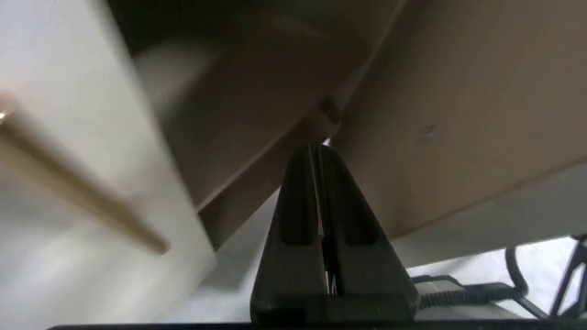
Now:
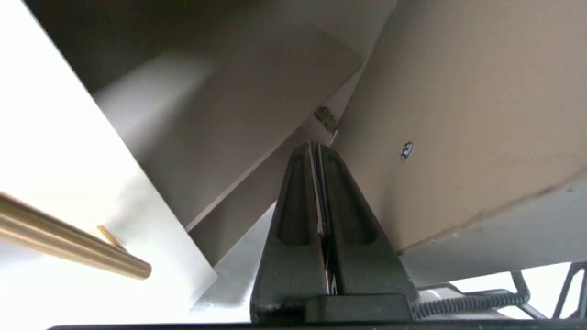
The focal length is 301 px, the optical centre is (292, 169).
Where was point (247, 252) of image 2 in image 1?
[250, 239]
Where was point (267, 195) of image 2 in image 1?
[273, 184]
